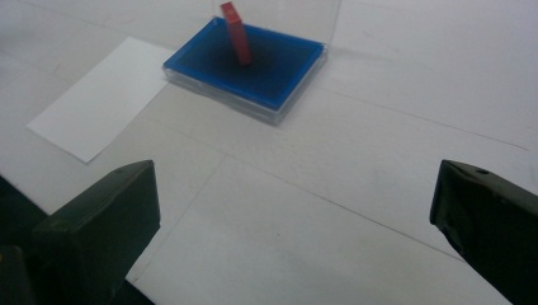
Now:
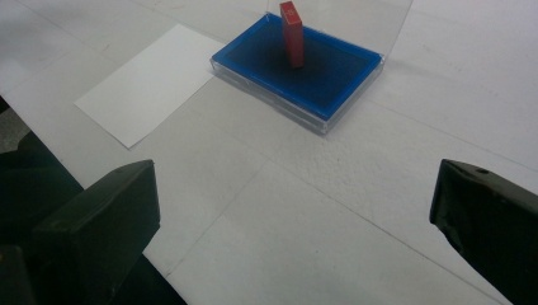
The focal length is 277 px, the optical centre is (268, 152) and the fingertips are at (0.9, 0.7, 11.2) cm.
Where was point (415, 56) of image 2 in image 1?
[356, 42]
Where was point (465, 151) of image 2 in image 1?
[407, 123]
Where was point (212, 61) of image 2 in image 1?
[164, 68]
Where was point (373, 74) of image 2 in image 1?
[318, 62]
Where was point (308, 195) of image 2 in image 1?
[267, 182]
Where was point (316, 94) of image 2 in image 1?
[266, 88]
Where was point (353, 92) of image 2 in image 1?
[299, 81]
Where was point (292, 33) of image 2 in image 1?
[235, 32]
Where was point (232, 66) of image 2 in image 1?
[184, 71]
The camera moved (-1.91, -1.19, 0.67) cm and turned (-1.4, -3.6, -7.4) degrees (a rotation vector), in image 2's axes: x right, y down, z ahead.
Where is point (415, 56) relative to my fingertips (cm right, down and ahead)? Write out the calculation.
Same point in image 1: (356, 42)
Lens distortion: small
With the camera's turn undone = (356, 42) rotated by (1.4, 3.6, 7.4) degrees = (391, 45)
Disparity in x = 391 - 415 = -24 px
Pixels from centre = 391 - 268 = 123 px
Depth = (focal length * move right - pixels from centre * move ahead) / disparity = (277 * (-1.91) - 123 * 0.67) / (-24) = (-529.07 - 82.41) / (-24) = -611.48 / (-24) = 25.5 cm
Right of the camera ≈ 13.7 cm
Down from the camera ≈ -8.9 cm
From the fingertips = (right, down, depth) - fingertips = (13.7, -8.9, 25.5) - (0.9, 0.7, 11.2) = (12.8, -9.6, 14.3) cm
If I closed now, would that point be between the fingertips? no
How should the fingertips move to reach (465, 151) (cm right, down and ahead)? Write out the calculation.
Same point in image 1: (407, 123)
Lens distortion: small
With the camera's turn undone = (407, 123) rotated by (1.4, 3.6, 7.4) degrees = (433, 135)
Disparity in x = 433 - 465 = -32 px
Pixels from centre = 433 - 268 = 165 px
Depth = (focal length * move right - pixels from centre * move ahead) / disparity = (277 * (-1.91) - 165 * 0.67) / (-32) = (-529.07 - 110.55) / (-32) = -639.62 / (-32) = 20.0 cm
Right of the camera ≈ 14.4 cm
Down from the camera ≈ 0.0 cm
From the fingertips = (right, down, depth) - fingertips = (14.4, 0.0, 20.0) - (0.9, 0.7, 11.2) = (13.5, -0.7, 8.8) cm
If I closed now, would that point be between the fingertips? no
